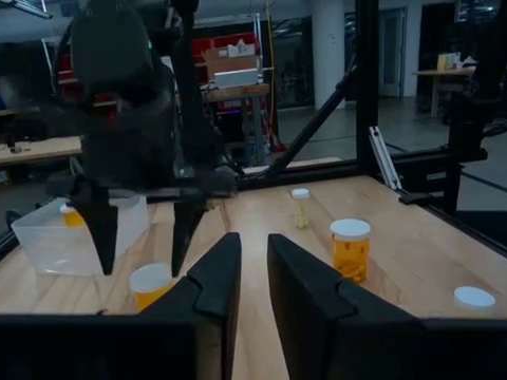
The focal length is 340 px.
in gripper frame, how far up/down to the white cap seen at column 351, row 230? down: 12.0 centimetres
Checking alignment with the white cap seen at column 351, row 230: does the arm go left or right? right
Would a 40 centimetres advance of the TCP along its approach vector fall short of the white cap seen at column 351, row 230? no
